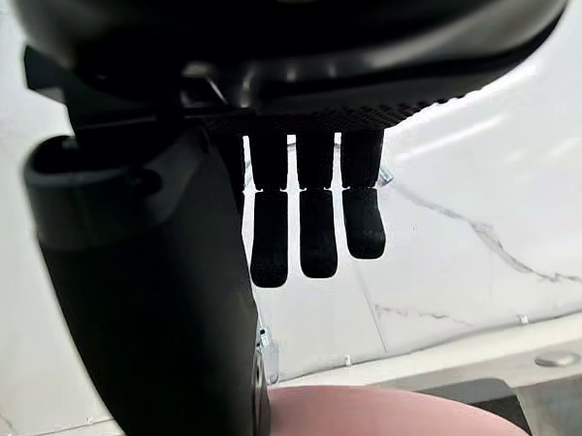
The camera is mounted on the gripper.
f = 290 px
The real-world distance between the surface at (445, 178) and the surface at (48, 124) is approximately 812 millimeters.
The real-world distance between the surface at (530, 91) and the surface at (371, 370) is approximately 409 millimeters.
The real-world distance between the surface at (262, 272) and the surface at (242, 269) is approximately 44 millimeters.
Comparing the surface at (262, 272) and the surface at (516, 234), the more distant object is the surface at (516, 234).
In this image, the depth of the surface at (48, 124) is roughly 660 millimeters.
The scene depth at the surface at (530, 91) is 375 millimeters.
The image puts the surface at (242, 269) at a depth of 71 millimeters.
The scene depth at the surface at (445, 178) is 392 millimeters.
